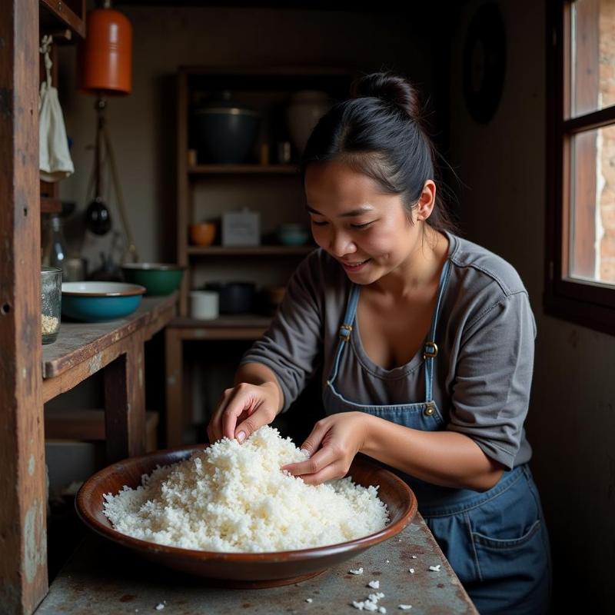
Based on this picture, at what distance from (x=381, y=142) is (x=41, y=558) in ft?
3.24

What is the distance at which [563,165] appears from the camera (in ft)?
7.50

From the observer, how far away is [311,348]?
1.82m

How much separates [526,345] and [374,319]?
372 mm

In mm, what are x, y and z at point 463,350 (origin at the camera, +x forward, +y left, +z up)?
(1533, -326, -90)

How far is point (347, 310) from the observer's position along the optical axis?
1759mm

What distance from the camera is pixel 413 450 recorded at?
1.42 m

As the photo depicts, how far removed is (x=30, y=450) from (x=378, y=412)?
799 millimetres

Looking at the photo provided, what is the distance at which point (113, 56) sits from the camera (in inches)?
120

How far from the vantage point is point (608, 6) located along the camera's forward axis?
82.0 inches

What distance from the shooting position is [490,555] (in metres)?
1.64

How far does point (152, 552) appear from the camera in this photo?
1018 millimetres

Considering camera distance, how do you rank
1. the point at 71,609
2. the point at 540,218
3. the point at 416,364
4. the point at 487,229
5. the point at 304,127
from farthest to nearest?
the point at 304,127, the point at 487,229, the point at 540,218, the point at 416,364, the point at 71,609

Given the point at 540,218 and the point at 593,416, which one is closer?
the point at 593,416

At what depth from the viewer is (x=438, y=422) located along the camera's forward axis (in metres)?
1.60

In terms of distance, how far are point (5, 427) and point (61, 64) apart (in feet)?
11.0

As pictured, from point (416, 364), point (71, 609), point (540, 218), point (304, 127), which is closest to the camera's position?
point (71, 609)

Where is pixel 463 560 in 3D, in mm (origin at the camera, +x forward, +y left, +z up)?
(1630, -346, -559)

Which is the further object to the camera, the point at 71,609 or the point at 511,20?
the point at 511,20

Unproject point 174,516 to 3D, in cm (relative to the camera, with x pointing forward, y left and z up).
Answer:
(113, 21, -32)

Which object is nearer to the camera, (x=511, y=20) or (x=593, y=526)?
(x=593, y=526)

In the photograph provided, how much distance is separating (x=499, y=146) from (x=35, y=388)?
2.36 metres

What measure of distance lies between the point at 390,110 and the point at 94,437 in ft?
6.07
